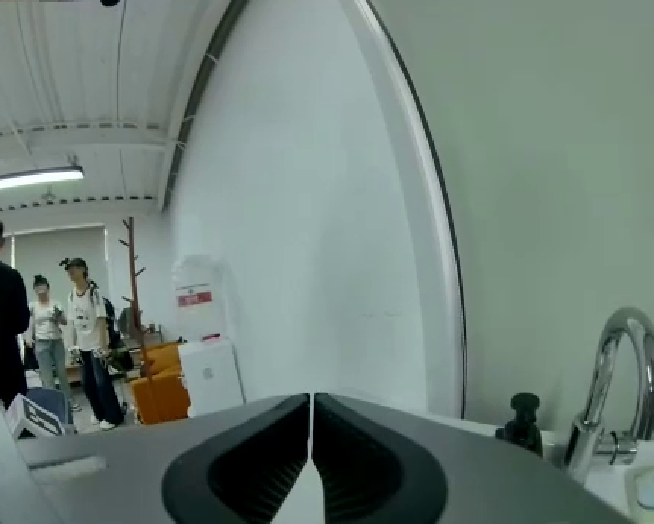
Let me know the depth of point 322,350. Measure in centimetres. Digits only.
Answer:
59.9
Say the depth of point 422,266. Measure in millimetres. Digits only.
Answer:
413
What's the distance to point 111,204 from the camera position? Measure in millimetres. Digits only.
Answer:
2810
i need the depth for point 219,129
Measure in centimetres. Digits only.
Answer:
115.2
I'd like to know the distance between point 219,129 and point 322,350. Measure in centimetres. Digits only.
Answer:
129.1
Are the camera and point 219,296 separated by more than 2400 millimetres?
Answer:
no
